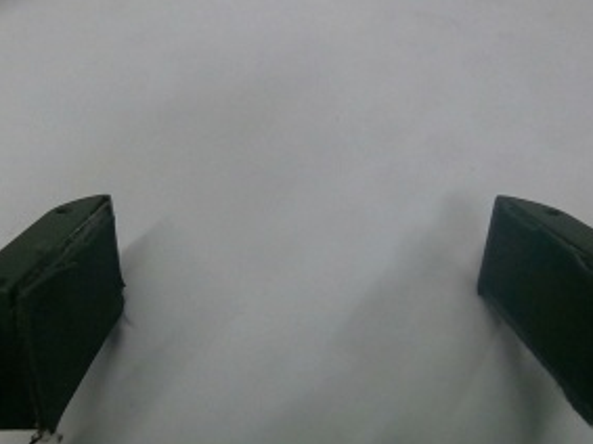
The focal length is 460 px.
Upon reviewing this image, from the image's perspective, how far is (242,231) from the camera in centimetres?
10.8

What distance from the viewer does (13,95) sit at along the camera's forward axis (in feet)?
0.399

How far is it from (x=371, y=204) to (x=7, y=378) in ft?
0.273

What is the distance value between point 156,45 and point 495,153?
0.100 metres

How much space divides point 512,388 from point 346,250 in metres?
0.045

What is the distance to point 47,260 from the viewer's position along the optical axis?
66 mm

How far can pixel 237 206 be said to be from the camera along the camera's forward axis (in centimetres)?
11.1

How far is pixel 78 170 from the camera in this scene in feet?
0.370

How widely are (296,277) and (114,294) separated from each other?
40 millimetres

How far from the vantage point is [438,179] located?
0.118 m

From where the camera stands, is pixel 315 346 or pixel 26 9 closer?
pixel 315 346

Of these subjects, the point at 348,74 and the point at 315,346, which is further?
the point at 348,74

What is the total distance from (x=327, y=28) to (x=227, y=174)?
59mm

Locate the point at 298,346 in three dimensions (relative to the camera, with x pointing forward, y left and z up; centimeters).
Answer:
(9.8, 0.0, -2.7)

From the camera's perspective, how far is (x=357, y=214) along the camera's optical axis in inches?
4.40

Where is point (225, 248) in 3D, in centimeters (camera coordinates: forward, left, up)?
(10.6, 1.7, -0.6)

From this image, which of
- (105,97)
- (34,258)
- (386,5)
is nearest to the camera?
(34,258)

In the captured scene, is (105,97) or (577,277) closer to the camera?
(577,277)

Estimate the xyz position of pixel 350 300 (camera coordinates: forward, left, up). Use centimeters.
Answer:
(10.2, -1.2, -1.8)

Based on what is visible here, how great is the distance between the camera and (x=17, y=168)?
112mm

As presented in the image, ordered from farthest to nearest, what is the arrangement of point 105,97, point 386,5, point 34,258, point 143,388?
point 386,5
point 105,97
point 143,388
point 34,258

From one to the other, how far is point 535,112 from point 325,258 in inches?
2.91

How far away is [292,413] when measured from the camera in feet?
0.301
